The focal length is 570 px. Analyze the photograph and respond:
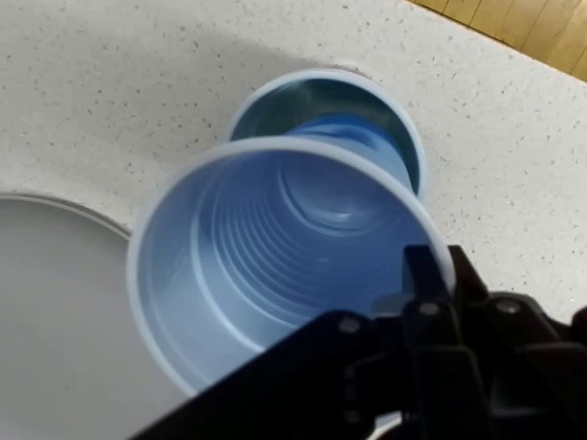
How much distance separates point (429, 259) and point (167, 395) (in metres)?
0.371

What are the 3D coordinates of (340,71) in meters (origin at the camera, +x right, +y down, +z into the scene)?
(0.029, -0.089, 0.345)

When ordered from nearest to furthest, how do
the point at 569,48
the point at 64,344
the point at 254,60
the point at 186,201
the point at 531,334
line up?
the point at 531,334
the point at 186,201
the point at 254,60
the point at 64,344
the point at 569,48

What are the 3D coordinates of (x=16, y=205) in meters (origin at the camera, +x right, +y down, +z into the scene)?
(-0.199, -0.011, 0.429)

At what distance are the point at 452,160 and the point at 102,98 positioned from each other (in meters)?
0.235

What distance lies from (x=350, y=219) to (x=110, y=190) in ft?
0.753

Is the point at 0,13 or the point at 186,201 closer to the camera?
the point at 186,201

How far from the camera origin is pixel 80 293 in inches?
17.68

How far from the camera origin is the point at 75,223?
428mm

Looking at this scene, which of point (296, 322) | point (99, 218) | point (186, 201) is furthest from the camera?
point (99, 218)

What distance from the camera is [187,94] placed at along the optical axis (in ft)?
1.251

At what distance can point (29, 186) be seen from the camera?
42.8 centimetres

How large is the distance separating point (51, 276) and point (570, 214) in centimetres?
37.8

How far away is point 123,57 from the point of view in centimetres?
37.9

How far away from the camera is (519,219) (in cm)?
37.6

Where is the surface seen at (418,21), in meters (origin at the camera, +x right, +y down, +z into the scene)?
(0.075, -0.119, 0.342)

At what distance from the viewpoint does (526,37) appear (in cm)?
103.8

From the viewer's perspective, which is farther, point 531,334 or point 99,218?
point 99,218

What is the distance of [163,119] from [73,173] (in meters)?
0.082

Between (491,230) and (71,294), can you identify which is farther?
(71,294)

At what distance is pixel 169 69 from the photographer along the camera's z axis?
1.237 ft

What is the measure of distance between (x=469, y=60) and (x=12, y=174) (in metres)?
0.325

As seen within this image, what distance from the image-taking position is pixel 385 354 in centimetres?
12.0
